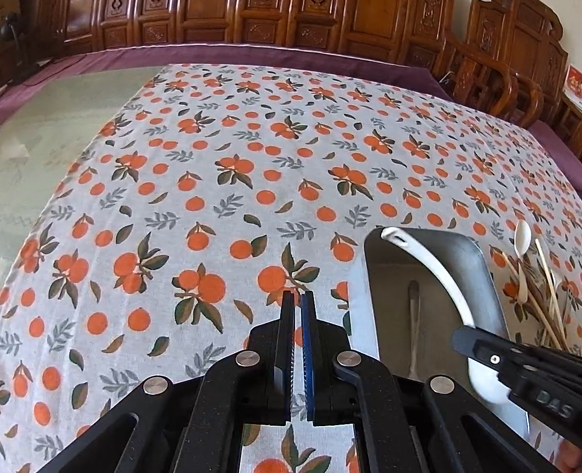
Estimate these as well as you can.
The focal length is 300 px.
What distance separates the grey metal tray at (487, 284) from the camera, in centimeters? about 21.8cm
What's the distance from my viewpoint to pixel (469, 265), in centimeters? about 24.6cm
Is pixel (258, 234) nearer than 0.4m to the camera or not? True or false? true
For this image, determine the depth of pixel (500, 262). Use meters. about 0.299m
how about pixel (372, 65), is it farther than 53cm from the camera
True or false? true
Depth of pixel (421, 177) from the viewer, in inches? about 14.9in
